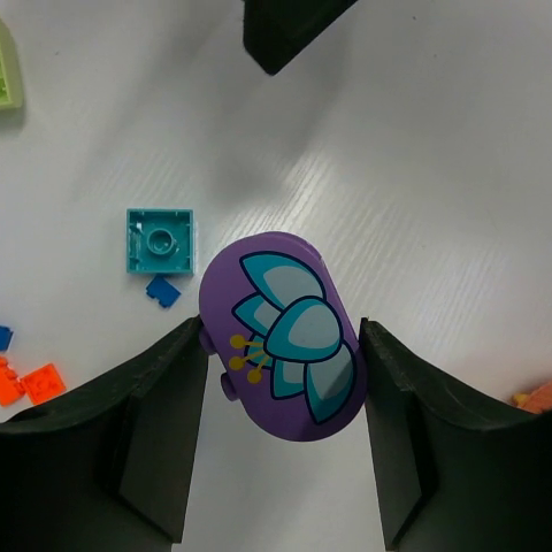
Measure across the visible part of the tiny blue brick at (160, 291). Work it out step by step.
True size ≈ 1.6 cm
Opposite edges: (151, 283), (174, 302)
Size in the image = √((174 - 151)² + (302 - 283)²) = 30 px
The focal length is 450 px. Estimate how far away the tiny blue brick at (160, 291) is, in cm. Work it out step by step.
Depth = focal length · true size / size in the image = 450 · 1.6 / 30 = 24.0 cm
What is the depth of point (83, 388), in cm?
9.1
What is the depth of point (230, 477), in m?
0.243
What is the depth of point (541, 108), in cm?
29.1
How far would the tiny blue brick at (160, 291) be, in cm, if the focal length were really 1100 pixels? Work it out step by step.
Depth = focal length · true size / size in the image = 1100 · 1.6 / 30 = 58.7 cm
